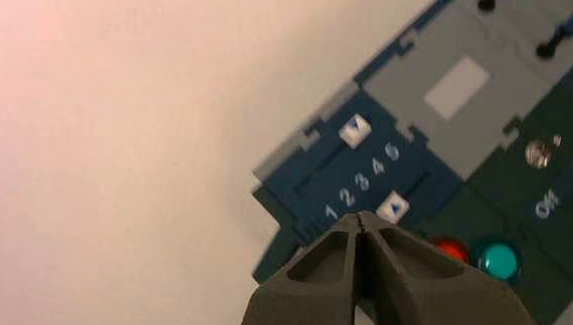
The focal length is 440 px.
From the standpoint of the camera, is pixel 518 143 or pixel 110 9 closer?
pixel 518 143

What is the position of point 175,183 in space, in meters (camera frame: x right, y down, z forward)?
(-0.099, 0.019, 0.408)

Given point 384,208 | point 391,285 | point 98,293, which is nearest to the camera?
point 391,285

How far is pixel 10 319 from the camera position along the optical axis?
40.1cm

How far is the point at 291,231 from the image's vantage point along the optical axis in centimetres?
29.5

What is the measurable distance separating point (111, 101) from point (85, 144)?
0.156 ft

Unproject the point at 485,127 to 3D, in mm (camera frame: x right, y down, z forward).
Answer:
(140, -24, 292)

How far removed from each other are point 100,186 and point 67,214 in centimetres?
3.8

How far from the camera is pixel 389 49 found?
1.037ft

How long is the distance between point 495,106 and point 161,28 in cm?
32.8

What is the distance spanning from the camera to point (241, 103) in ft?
1.37

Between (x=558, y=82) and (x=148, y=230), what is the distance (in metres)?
0.35

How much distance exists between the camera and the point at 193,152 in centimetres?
41.3

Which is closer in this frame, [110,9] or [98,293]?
[98,293]

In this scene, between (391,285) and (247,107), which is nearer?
(391,285)

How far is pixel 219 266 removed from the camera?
15.14 inches

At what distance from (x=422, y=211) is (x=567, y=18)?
185mm

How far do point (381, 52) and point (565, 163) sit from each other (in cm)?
15.0

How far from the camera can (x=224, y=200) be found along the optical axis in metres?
0.40

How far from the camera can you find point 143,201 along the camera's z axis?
0.41 m

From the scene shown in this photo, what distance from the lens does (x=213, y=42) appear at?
1.433 feet

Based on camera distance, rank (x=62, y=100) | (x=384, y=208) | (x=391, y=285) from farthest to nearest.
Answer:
(x=62, y=100) > (x=384, y=208) > (x=391, y=285)

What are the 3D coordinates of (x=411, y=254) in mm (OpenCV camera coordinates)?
(29, 21, 99)
